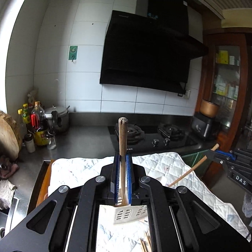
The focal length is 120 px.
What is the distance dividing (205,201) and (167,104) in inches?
40.92

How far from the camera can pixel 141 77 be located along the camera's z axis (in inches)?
38.54

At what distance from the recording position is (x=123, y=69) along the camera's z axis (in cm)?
89.9

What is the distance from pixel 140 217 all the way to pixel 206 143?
0.994 meters

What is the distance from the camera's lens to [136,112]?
46.08 inches

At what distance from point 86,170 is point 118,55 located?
84.2 centimetres

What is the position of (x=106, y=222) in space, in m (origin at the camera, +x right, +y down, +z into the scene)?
(-0.063, 0.316, 0.292)

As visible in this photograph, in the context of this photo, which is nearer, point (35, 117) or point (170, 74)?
point (35, 117)

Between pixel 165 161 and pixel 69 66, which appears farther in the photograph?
pixel 69 66

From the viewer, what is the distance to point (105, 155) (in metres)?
0.690

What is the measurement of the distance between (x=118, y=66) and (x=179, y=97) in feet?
2.523

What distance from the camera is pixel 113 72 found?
89.9cm

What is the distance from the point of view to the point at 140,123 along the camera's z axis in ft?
3.927

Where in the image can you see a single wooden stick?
[190,170]

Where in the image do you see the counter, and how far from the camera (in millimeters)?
(87, 139), 821 millimeters

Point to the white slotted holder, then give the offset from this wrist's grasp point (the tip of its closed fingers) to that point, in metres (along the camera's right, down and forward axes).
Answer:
(126, 214), offset (0.005, 0.213, 0.137)

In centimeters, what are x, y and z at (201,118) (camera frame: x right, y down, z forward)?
(75.2, -7.6, 101.0)

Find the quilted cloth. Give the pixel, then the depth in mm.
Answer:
(83, 168), 520 mm

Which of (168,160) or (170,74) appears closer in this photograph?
(168,160)

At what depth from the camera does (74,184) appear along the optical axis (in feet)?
1.387

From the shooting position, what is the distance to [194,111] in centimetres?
138.3
